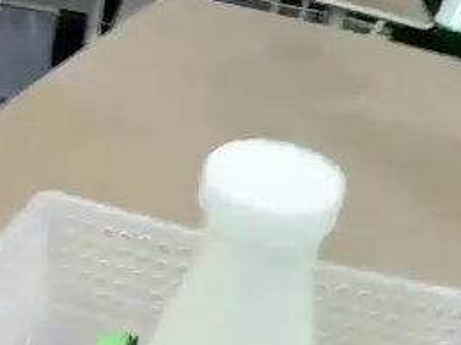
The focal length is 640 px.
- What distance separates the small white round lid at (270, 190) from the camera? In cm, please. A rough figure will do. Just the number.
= 22
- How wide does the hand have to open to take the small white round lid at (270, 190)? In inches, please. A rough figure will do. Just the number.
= 2
